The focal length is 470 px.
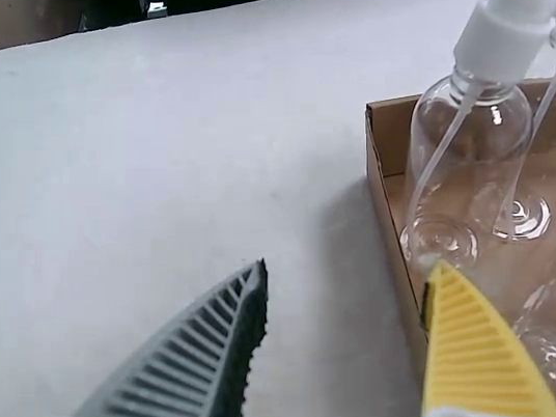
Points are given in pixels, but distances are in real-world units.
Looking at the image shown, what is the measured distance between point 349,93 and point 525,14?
0.182 meters

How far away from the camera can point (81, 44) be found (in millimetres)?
402

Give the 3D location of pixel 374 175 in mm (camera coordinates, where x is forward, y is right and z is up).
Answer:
(225, 47, 16)

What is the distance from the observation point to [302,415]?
19.1 centimetres

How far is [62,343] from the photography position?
22.7cm

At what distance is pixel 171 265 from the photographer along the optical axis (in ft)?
0.809

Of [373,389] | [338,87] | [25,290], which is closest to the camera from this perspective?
[373,389]

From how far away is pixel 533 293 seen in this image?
0.212 meters

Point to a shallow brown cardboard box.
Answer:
(385, 190)

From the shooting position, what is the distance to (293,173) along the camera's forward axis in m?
0.276

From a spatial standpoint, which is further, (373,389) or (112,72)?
(112,72)

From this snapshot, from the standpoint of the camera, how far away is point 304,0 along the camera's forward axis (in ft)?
1.315

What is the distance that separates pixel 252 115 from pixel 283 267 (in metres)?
0.123

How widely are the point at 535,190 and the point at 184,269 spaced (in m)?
0.192

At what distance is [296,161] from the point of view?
282 mm

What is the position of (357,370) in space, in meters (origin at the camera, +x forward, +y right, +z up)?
(0.199, 0.034, -0.069)

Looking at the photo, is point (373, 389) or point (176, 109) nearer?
point (373, 389)

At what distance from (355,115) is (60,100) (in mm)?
218
